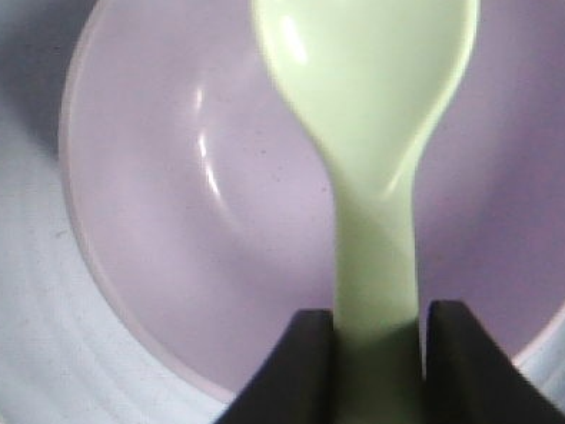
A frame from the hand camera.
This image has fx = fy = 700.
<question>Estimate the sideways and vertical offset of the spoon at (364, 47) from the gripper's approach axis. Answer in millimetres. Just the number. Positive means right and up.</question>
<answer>(-3, 47)</answer>
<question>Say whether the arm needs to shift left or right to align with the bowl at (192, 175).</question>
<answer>left</answer>
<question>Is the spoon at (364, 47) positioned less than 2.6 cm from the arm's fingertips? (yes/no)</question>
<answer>No.</answer>
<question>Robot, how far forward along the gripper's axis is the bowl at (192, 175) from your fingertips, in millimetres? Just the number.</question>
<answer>98</answer>
